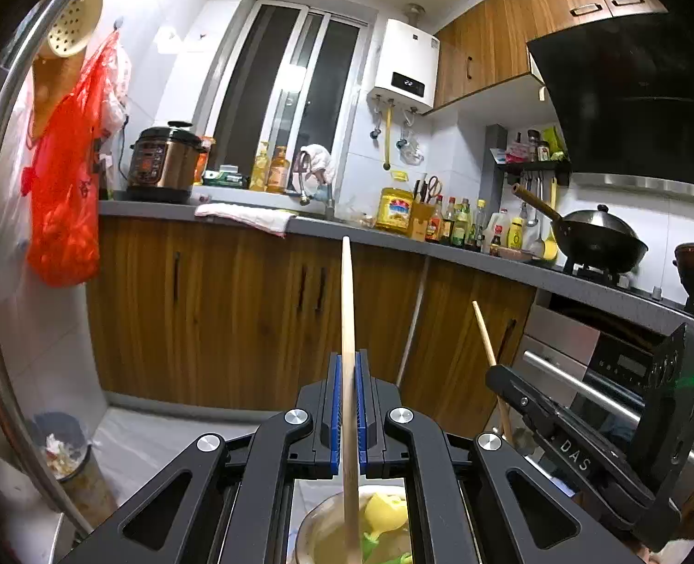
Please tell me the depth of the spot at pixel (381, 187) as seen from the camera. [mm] It's roughly 1451 mm from the lens.
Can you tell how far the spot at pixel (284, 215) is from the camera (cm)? Roughly 81.2 cm from the viewpoint.
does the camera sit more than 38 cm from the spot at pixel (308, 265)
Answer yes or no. yes
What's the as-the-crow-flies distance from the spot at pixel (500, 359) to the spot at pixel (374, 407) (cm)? It comes to 68.9 cm.
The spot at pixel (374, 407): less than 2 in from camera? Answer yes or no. no
